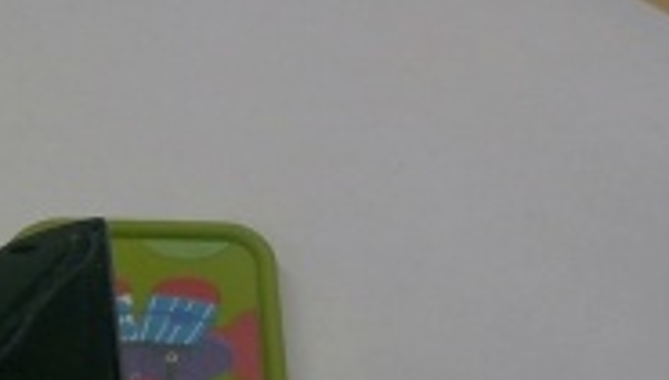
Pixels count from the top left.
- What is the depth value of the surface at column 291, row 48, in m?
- 0.333 m.
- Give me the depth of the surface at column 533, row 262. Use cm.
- 26.6 cm.
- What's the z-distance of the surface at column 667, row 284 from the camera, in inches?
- 10.6 in.
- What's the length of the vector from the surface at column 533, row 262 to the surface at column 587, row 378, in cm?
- 4.7 cm.
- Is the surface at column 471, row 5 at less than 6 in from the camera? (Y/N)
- N.
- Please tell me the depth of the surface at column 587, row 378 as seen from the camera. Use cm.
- 23.4 cm.
